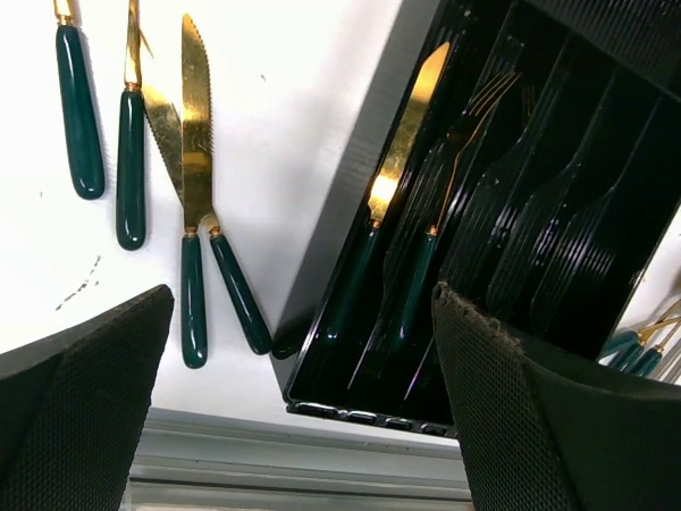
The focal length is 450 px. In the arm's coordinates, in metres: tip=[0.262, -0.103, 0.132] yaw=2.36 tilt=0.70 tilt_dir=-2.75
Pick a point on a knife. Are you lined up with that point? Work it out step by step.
Knife: pixel (80, 118)
Going straight down, the gripper lands at: (244, 221)
Gap right in the image ≈ -0.080 m
Gap up in the image ≈ 0.058 m
Image right, in the arm's axes = (cos(yaw), sin(yaw)) = (cos(2.36), sin(2.36)) = (-0.710, 0.704)
Image up, in the arm's axes = (-sin(yaw), cos(yaw)) = (-0.704, -0.710)
Move = gap right · image right + gap up · image up = -0.080 · (-0.710, 0.704) + 0.058 · (-0.704, -0.710) = (0.016, -0.098) m
New position = tip + move = (0.262, -0.103) + (0.016, -0.098) = (0.278, -0.201) m
Distance to move = √(0.016² + (-0.098)²) = 0.099 m
Lined up (within 0.02 m)? 0.099 ≥ 0.02, so no
